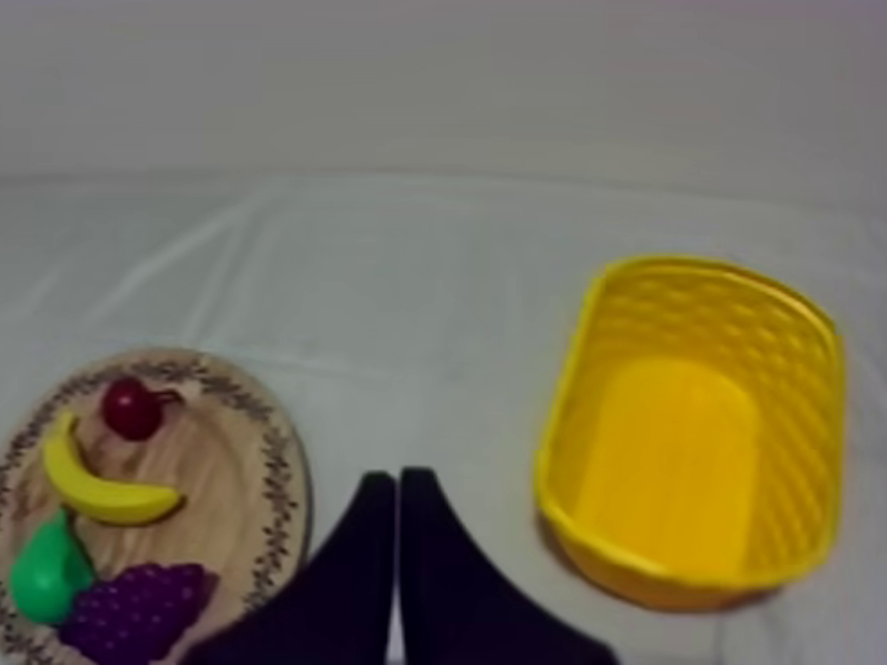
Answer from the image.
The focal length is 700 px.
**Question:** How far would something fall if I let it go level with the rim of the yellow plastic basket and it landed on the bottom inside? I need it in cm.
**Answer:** 10 cm.

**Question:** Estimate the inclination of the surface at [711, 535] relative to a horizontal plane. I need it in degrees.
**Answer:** 1°.

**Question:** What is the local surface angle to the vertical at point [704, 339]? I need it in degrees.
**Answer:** 11°.

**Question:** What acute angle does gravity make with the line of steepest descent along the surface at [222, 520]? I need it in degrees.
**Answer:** 85°.

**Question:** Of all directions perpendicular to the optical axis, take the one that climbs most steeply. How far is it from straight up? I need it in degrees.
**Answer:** 55°.

